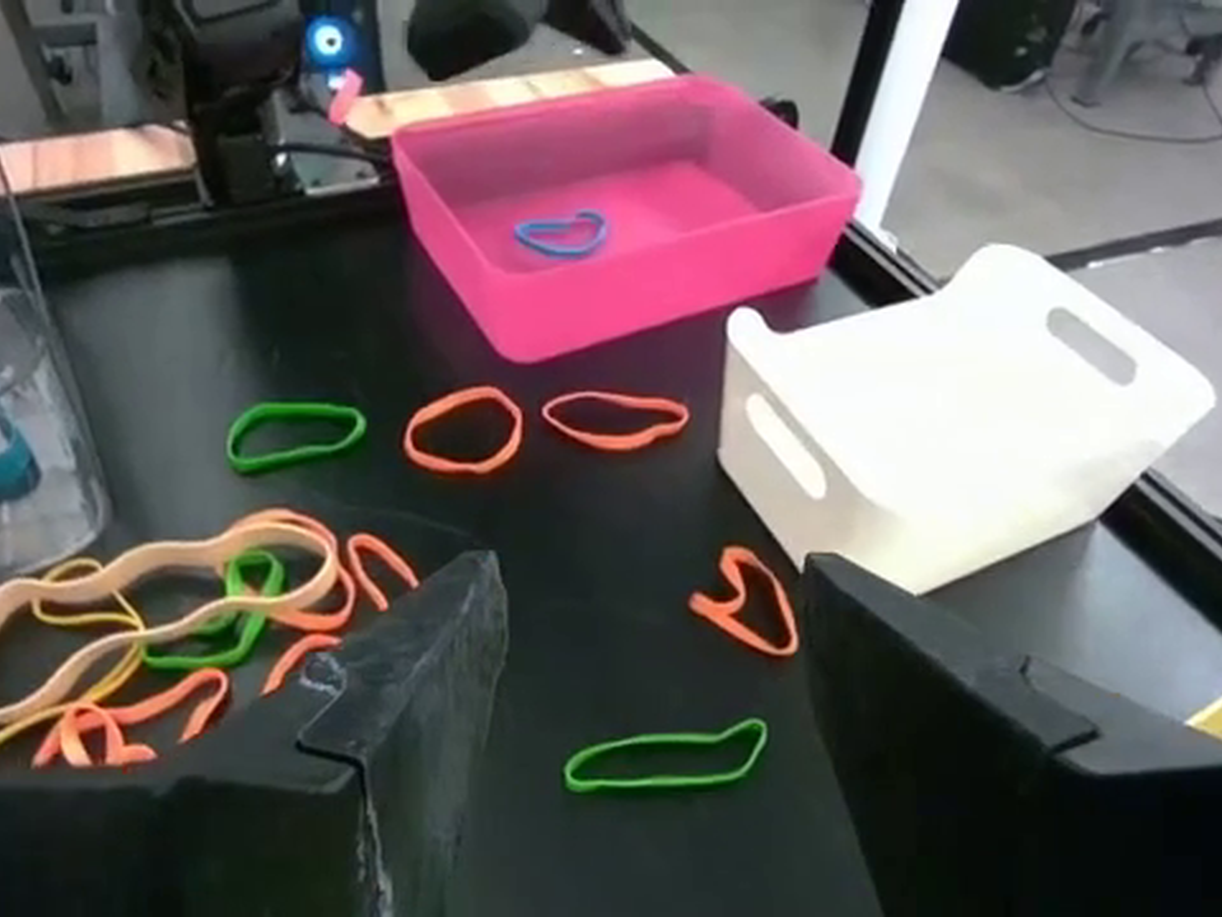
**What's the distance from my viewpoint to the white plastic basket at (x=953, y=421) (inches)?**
About 17.8 in from the camera.

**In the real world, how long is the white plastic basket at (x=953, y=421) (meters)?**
Roughly 0.218 m at its longest.

